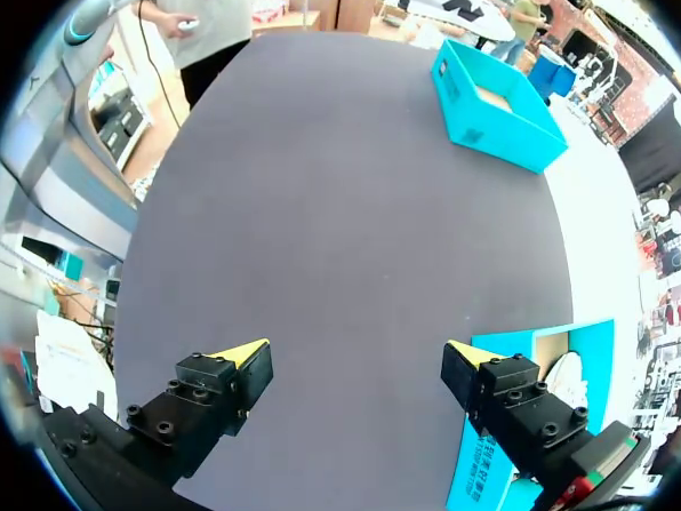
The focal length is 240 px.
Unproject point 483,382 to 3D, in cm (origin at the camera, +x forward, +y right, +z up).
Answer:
(6.8, 5.2, -4.7)

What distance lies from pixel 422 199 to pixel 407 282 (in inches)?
6.12

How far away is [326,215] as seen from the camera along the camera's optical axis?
381 mm

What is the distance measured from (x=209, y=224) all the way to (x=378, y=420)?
16.08 inches

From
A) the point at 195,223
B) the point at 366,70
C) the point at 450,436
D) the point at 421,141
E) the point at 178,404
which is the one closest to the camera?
the point at 178,404

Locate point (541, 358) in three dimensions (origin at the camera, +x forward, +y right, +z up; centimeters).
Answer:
(31.8, 39.0, -20.5)

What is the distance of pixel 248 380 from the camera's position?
8.6 centimetres

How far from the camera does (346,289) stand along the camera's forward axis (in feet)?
1.138

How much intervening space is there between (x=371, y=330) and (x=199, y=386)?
0.952 feet

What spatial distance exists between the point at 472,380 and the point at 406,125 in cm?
52.0

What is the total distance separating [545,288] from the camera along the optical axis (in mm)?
369

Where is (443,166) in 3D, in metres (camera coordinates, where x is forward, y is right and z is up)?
(0.432, 0.207, 0.182)

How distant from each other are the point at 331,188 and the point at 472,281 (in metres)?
0.288

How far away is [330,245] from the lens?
366mm

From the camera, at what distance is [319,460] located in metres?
0.264

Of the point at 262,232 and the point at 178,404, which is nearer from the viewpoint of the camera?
the point at 178,404

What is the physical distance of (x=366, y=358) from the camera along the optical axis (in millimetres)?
319

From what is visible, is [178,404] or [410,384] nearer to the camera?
[178,404]

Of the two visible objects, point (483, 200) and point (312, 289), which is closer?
point (312, 289)

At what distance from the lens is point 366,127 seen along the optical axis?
1.472 feet

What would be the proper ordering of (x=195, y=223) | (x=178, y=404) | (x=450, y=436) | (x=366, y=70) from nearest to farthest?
(x=178, y=404)
(x=450, y=436)
(x=195, y=223)
(x=366, y=70)

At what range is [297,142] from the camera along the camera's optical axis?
0.425 m

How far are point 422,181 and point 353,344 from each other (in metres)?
0.310
